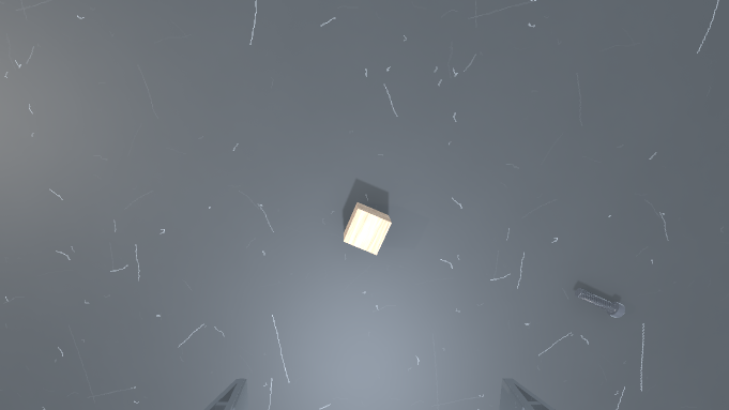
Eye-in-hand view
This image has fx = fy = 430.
Question: what sideways move puts the gripper in line with the point at (74, 301)?
(a) right 296 millimeters
(b) left 296 millimeters
Answer: b

Question: Given the wrist camera frame, should the end effector be moved up or down to point directly at the point at (279, 5)?
(a) up
(b) down
Answer: a

Question: Measure how far the block is from the gripper's fingertips.
(a) 708 millimeters
(b) 443 millimeters
(c) 276 millimeters
Answer: c

Question: how far is the bolt in front of gripper along the direction its pointing
(a) 73 millimeters
(b) 298 millimeters
(c) 604 millimeters
(d) 147 millimeters
Answer: b

